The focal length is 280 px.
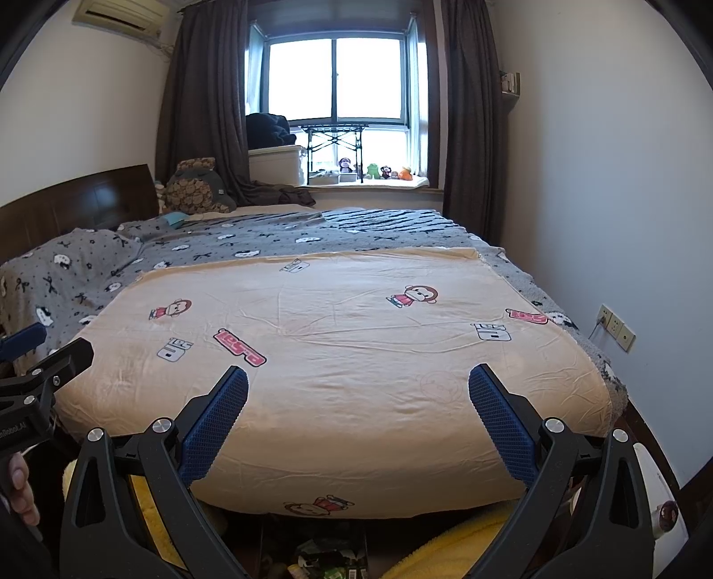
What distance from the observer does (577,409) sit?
0.942 ft

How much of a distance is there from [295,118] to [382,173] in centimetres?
100.1

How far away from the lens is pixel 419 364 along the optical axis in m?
0.400

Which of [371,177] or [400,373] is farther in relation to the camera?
[371,177]

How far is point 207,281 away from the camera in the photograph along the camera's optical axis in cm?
70.3

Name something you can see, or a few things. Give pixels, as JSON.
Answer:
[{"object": "wall socket", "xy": [617, 328]}]

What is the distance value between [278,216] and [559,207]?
1.610 m

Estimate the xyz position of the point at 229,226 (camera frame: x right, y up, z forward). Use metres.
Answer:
(-0.652, 0.348, 1.295)

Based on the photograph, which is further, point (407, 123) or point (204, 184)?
point (407, 123)

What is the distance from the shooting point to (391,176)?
2.408 m

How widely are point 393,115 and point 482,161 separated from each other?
1167 mm

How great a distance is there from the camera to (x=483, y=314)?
0.518 metres

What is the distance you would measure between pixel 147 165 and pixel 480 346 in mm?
2164

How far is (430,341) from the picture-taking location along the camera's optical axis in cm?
45.1

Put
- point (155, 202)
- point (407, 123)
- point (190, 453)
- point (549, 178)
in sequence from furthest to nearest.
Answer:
point (407, 123)
point (155, 202)
point (549, 178)
point (190, 453)

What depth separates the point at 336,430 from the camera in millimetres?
303

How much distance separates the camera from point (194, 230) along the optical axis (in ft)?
4.107

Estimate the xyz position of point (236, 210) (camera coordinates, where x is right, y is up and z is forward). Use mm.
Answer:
(-795, 557, 1667)
